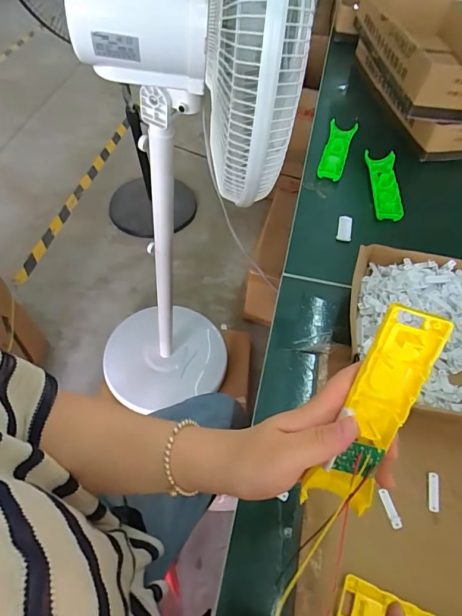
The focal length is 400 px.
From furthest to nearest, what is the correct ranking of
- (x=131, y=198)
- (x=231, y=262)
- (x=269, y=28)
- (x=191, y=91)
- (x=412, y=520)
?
1. (x=131, y=198)
2. (x=231, y=262)
3. (x=191, y=91)
4. (x=412, y=520)
5. (x=269, y=28)

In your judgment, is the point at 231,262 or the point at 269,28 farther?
the point at 231,262

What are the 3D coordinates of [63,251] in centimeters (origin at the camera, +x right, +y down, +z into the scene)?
(-65.3, -21.9, 154.8)

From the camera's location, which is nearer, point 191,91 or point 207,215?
point 191,91

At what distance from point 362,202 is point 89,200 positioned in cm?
135.2

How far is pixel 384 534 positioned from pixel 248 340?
0.956m

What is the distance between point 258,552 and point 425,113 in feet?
2.298

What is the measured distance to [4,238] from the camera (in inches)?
65.88

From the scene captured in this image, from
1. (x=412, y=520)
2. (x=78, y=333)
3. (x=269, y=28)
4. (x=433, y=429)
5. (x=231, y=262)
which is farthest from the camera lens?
(x=231, y=262)

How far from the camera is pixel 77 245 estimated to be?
1578 mm

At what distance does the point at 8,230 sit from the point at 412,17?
5.252ft

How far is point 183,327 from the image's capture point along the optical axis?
1283 millimetres

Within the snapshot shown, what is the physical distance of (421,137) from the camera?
746 millimetres

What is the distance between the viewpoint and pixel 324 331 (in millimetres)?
535

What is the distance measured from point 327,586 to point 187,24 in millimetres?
591

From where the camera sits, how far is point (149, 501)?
588mm

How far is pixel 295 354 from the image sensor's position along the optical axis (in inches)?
20.55

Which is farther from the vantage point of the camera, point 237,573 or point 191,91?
point 191,91

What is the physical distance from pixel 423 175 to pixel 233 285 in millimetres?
807

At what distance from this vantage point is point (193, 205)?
162.8 cm

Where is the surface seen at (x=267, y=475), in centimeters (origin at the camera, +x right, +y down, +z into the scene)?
(2.4, 11.1, 26.3)

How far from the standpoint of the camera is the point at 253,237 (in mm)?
1654

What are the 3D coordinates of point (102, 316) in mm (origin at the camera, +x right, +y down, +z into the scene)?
(-451, 30, 1398)
